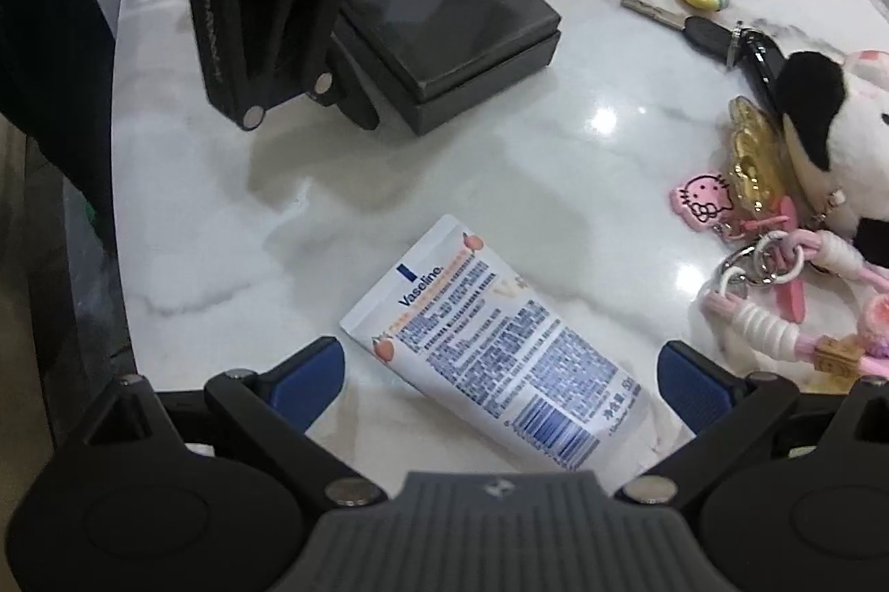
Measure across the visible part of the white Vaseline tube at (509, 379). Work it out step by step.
Real span ≈ 4.6 cm
Opposite edges: (470, 424), (563, 319)
Span in the image = √((563 − 470)² + (424 − 319)²) = 140 px
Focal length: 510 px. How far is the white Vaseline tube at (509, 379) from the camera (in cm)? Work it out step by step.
Distance = focal length × real span ÷ span in the image = 510 × 4.6 ÷ 140 = 16.8 cm
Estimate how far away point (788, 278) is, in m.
0.19
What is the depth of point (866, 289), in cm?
21.3
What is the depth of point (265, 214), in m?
0.18
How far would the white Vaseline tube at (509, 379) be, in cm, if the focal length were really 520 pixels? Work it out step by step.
Distance = focal length × real span ÷ span in the image = 520 × 4.6 ÷ 140 = 17.1 cm
